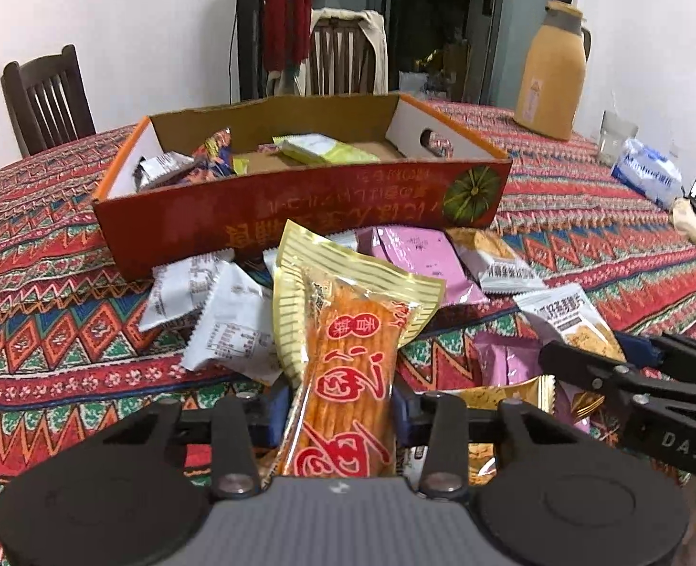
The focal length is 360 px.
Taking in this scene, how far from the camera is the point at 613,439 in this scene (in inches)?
6.18

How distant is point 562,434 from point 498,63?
2738 millimetres

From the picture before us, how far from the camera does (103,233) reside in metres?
0.200

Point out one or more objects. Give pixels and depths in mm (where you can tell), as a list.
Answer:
- long orange spicy-stick packet (347,355): 145 mm
- orange cardboard box (299,212)

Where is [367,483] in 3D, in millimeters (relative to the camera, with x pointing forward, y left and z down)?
(60, -4, 38)

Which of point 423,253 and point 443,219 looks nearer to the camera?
point 423,253

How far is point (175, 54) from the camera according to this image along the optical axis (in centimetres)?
138.5

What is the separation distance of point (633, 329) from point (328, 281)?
25.8 centimetres

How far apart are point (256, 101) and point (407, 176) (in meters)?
0.242

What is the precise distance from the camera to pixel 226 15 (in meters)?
1.370

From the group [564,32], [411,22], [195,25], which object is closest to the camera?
[564,32]

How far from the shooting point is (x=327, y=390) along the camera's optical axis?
0.434ft

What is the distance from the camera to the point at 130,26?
116.8 centimetres

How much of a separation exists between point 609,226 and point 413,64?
3710 millimetres

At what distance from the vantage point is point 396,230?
0.259 m

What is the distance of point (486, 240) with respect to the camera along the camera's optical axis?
0.891 ft

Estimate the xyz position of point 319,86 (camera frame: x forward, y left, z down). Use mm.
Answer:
(1484, 129, -915)

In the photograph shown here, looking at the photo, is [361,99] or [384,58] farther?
[384,58]
